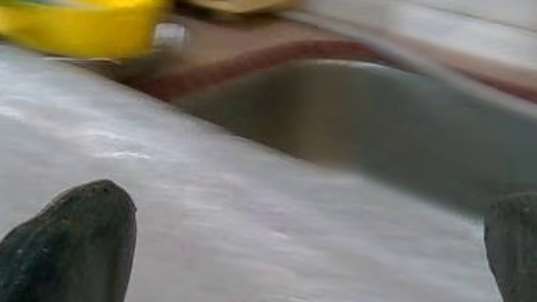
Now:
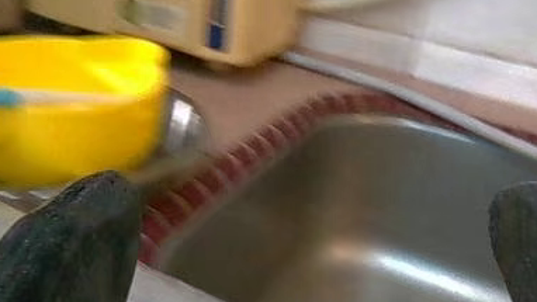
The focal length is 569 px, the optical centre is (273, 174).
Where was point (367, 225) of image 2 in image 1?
[340, 151]
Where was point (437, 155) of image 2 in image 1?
[394, 91]
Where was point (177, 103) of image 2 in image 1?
[168, 23]
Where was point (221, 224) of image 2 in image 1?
[197, 114]
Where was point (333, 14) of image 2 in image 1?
out of view
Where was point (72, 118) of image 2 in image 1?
[84, 16]
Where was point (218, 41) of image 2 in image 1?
out of view
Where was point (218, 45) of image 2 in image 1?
out of view
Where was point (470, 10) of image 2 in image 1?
out of view
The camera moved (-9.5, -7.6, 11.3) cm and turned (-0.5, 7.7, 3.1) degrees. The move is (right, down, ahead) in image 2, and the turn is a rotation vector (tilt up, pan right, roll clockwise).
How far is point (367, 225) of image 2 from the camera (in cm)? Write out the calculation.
Same point in image 1: (340, 151)
Lens distortion: small
Corrected for the turn = (340, 151) rotated by (0.5, -7.7, -3.1) degrees = (262, 145)
Parallax in x = 262 - 367 = -105 px
Pixels from centre = 262 - 273 = -11 px
Depth = (focal length * move right - pixels from centre * move ahead) / parallax = (569 * (-9.5) - (-11) * 11.3) / (-105) = (-5405.5 - (-124.3)) / (-105) = -5281.2 / (-105) = 50.3 cm
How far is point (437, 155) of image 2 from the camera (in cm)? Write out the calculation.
Same point in image 1: (394, 91)
Lens distortion: small
Corrected for the turn = (394, 91) rotated by (0.5, -7.7, -3.1) degrees = (311, 83)
Parallax in x = 311 - 437 = -126 px
Pixels from centre = 311 - 273 = 38 px
Depth = (focal length * move right - pixels from centre * move ahead) / parallax = (569 * (-9.5) - 38 * 11.3) / (-126) = (-5405.5 - 429.4) / (-126) = -5834.9 / (-126) = 46.3 cm
